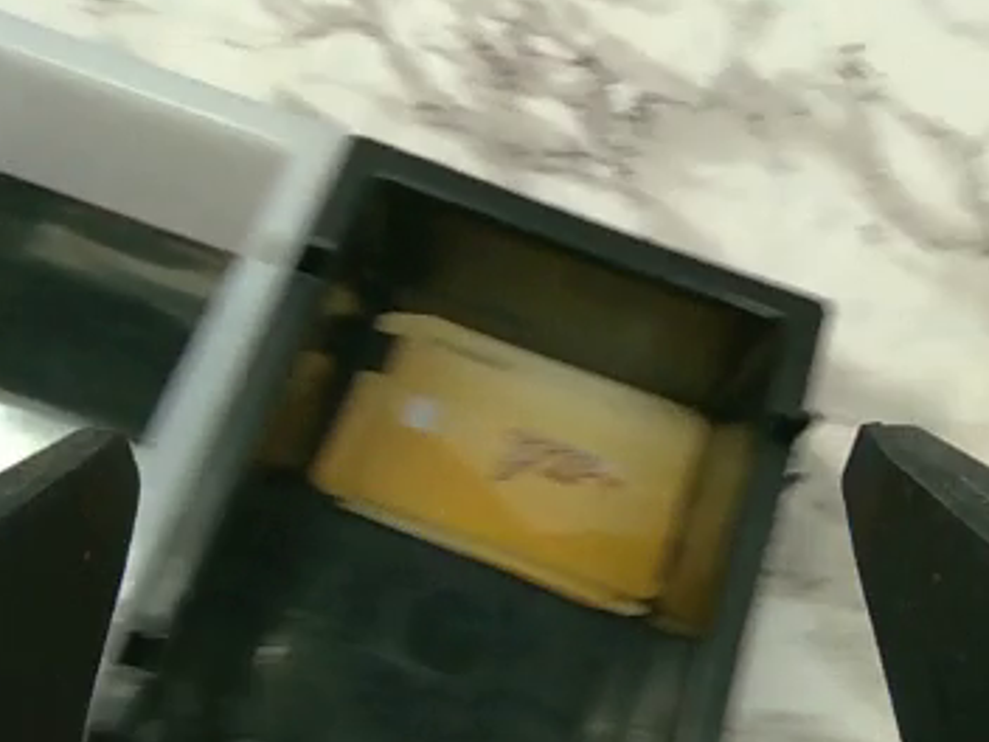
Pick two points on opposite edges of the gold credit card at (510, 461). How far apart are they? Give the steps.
Actual size ≈ 5.6 cm
Edge pixels: (477, 557), (547, 361)
Size in pixels = √((547 - 477)² + (557 - 361)²) = 208 px
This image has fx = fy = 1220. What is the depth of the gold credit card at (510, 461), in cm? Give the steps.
Depth = focal length · actual size / size in pixels = 1220 · 5.6 / 208 = 32.8 cm
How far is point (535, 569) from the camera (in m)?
0.319
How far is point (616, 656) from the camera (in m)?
0.319
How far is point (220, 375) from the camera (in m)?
0.257
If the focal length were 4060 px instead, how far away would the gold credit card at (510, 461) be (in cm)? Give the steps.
Depth = focal length · actual size / size in pixels = 4060 · 5.6 / 208 = 109.3 cm
